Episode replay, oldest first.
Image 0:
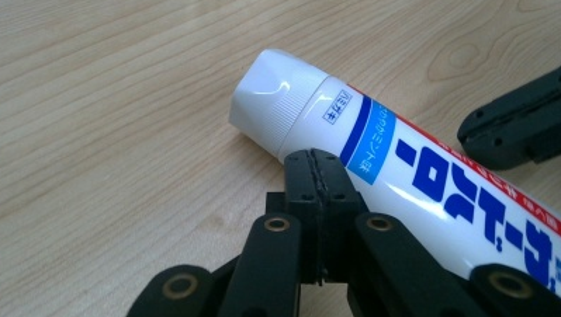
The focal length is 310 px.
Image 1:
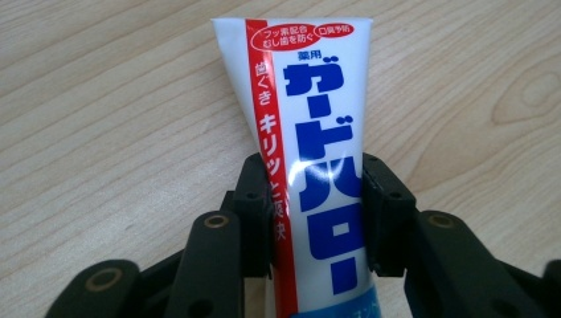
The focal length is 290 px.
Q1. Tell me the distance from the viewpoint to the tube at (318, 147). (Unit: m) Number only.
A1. 0.083

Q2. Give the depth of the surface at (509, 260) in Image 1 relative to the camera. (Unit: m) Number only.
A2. 0.122

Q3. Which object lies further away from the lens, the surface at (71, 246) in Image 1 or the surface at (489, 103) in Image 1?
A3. surface at (489, 103) in Image 1

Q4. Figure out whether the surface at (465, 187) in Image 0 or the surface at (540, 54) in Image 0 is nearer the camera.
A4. surface at (465, 187) in Image 0

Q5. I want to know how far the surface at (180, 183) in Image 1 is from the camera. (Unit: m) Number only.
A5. 0.114

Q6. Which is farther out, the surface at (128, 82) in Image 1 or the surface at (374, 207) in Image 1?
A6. surface at (128, 82) in Image 1

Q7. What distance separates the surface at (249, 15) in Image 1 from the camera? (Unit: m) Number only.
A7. 0.129

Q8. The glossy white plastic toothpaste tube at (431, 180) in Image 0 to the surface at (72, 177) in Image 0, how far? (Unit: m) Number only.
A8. 0.138

